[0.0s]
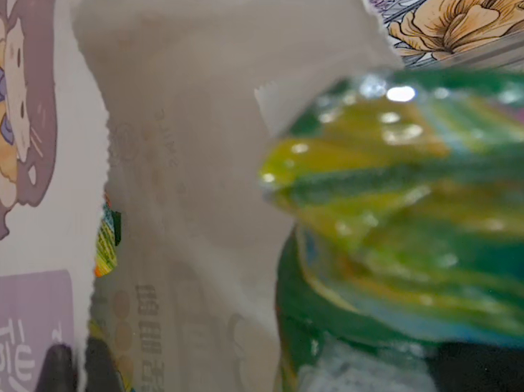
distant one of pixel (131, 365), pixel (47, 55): pixel (131, 365)
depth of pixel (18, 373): 11 cm
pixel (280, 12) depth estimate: 20 cm
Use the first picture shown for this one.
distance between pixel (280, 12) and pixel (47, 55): 12 cm
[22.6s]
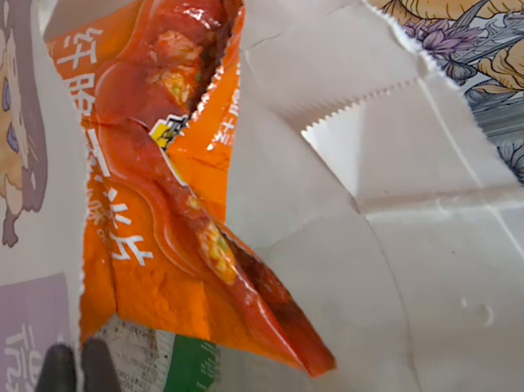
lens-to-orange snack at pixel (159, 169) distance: 15 cm
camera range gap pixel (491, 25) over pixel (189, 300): 55 cm
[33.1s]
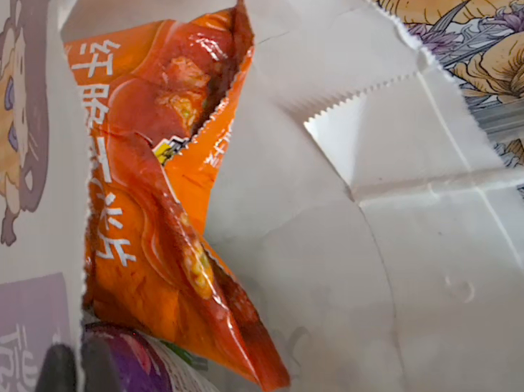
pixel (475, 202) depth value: 23 cm
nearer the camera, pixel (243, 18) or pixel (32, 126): pixel (32, 126)
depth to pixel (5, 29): 11 cm
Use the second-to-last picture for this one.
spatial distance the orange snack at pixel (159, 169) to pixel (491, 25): 67 cm
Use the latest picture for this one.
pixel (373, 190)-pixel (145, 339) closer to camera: pixel (145, 339)
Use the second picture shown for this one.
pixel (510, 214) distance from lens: 21 cm
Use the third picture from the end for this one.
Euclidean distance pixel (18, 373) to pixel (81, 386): 4 cm
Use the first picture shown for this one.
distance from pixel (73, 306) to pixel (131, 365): 20 cm
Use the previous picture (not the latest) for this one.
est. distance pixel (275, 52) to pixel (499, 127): 81 cm
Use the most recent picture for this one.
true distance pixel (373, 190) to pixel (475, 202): 3 cm
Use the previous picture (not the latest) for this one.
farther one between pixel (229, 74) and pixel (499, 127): pixel (499, 127)
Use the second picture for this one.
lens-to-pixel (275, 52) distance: 19 cm
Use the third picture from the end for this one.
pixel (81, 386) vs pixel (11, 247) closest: pixel (81, 386)
